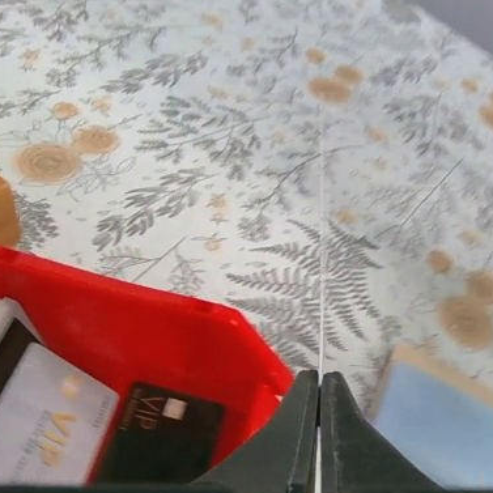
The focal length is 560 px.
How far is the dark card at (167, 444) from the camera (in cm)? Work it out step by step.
True span ≈ 5.3 cm
Opposite edges: (113, 430), (211, 457)
Span in pixels = √((211 − 113)² + (457 − 430)²) = 102 px
Distance from the camera = focal length × true span / span in pixels = 560 × 5.3 / 102 = 29.1 cm
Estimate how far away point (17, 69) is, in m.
0.431
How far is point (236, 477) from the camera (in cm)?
7.7
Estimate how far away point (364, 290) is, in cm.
40.0
